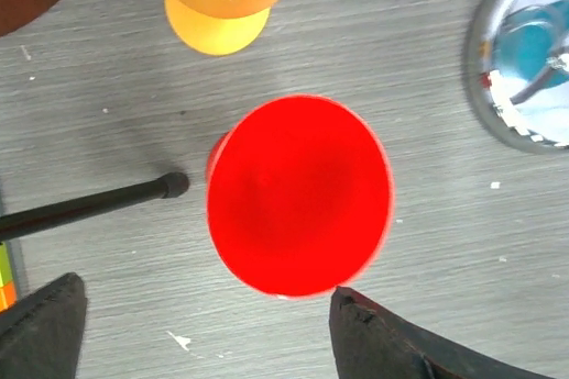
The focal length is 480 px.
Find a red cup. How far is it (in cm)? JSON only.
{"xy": [298, 169], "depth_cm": 26.8}
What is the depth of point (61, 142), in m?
0.351
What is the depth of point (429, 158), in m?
0.367
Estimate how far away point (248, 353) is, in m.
0.391
